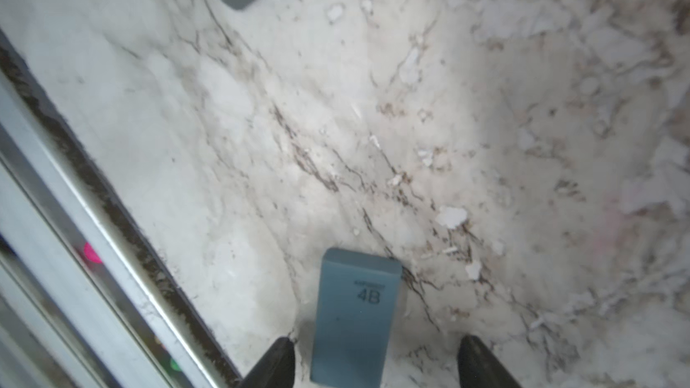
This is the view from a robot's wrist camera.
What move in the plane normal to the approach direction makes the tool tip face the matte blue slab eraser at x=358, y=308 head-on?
left 0.4 centimeters, up 2.0 centimeters
